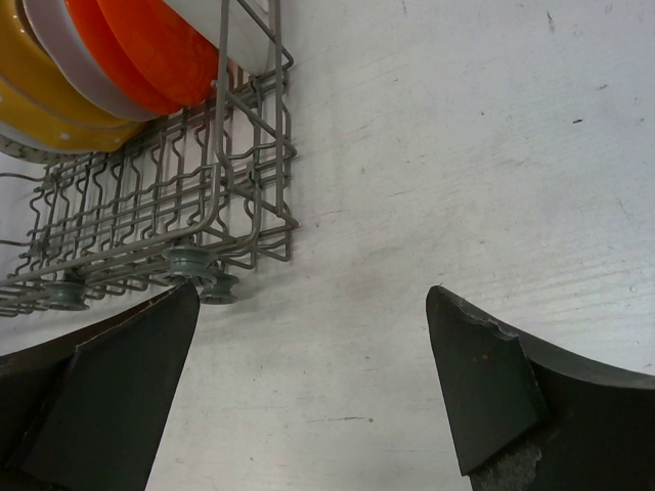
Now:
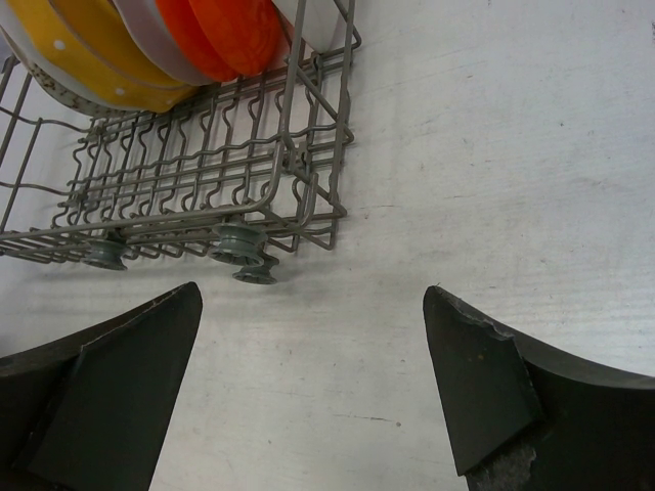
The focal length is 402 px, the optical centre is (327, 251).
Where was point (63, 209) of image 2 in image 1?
[26, 259]
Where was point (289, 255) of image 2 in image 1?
[249, 272]
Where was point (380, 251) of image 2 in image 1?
[334, 255]
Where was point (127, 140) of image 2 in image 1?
[82, 183]
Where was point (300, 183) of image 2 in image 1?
[250, 202]
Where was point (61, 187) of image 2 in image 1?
[22, 238]
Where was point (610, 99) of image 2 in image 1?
[521, 85]
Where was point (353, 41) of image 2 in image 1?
[284, 61]
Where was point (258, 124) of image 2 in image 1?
[206, 150]
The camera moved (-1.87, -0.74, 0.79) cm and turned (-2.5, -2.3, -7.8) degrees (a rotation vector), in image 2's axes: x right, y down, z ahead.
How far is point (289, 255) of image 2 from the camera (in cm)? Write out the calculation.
Same point in image 1: (249, 272)
Lens distortion: small
Without the rotation = (249, 272) rotated by (2.5, 2.3, 7.8) degrees = (265, 245)
Disparity in x = 265 − 289 = -24 px
Pixels from centre = 265 − 327 = -62 px
Depth = (focal length × move right − pixels from centre × move ahead) / disparity = (402 × (-1.87) − (-62) × 0.79) / (-24) = (-751.74 − (-48.98)) / (-24) = -702.76 / (-24) = 29.3 cm
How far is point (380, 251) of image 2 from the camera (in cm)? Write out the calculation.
Same point in image 1: (334, 255)
Lens distortion: small
Without the rotation = (334, 255) rotated by (2.5, 2.3, 7.8) degrees = (351, 240)
Disparity in x = 351 − 380 = -29 px
Pixels from centre = 351 − 327 = 24 px
Depth = (focal length × move right − pixels from centre × move ahead) / disparity = (402 × (-1.87) − 24 × 0.79) / (-29) = (-751.74 − 18.96) / (-29) = -770.7 / (-29) = 26.6 cm
